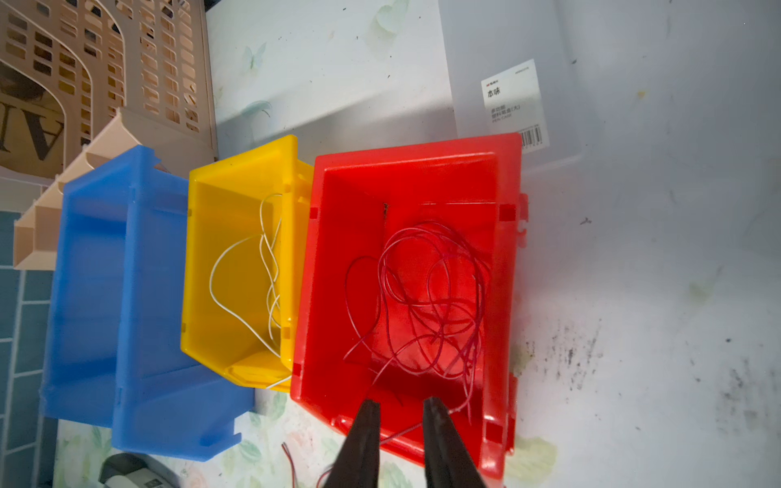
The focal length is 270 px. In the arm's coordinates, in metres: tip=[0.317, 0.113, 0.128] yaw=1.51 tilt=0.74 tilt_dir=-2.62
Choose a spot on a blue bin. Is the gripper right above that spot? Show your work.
Blue bin: at (123, 380)
Spot straight below the gripper: (467, 350)
Gap right in the picture ≈ -0.215 m
Gap up in the picture ≈ -0.021 m
Picture right, in the arm's axes = (cos(yaw), sin(yaw)) = (cos(1.51), sin(1.51)) = (0.061, 0.998)
Picture up, in the arm's axes = (-sin(yaw), cos(yaw)) = (-0.998, 0.061)
Move = gap right × picture right + gap up × picture up = -0.215 × (0.061, 0.998) + (-0.021) × (-0.998, 0.061) = (0.008, -0.216) m
Target = tip + move = (0.317, 0.113) + (0.008, -0.216) = (0.325, -0.103) m
Length of the move = √(0.008² + (-0.216)²) = 0.216 m
Lined up (within 0.02 m)? 0.216 ≥ 0.02, so no
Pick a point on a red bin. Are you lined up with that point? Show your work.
Red bin: at (378, 200)
Spot straight below the gripper: (467, 350)
Gap right in the picture ≈ -0.067 m
Gap up in the picture ≈ 0.107 m
Picture right, in the arm's axes = (cos(yaw), sin(yaw)) = (cos(1.51), sin(1.51)) = (0.061, 0.998)
Picture up, in the arm's axes = (-sin(yaw), cos(yaw)) = (-0.998, 0.061)
Move = gap right × picture right + gap up × picture up = -0.067 × (0.061, 0.998) + 0.107 × (-0.998, 0.061) = (-0.111, -0.060) m
Target = tip + move = (0.317, 0.113) + (-0.111, -0.060) = (0.206, 0.053) m
Length of the move = √((-0.111)² + (-0.060)²) = 0.126 m
Lined up (within 0.02 m)? 0.126 ≥ 0.02, so no
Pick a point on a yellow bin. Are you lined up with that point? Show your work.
Yellow bin: at (264, 177)
Spot straight below the gripper: (467, 350)
Gap right in the picture ≈ -0.151 m
Gap up in the picture ≈ 0.125 m
Picture right, in the arm's axes = (cos(yaw), sin(yaw)) = (cos(1.51), sin(1.51)) = (0.061, 0.998)
Picture up, in the arm's axes = (-sin(yaw), cos(yaw)) = (-0.998, 0.061)
Move = gap right × picture right + gap up × picture up = -0.151 × (0.061, 0.998) + 0.125 × (-0.998, 0.061) = (-0.134, -0.143) m
Target = tip + move = (0.317, 0.113) + (-0.134, -0.143) = (0.183, -0.030) m
Length of the move = √((-0.134)² + (-0.143)²) = 0.196 m
Lined up (within 0.02 m)? 0.196 ≥ 0.02, so no
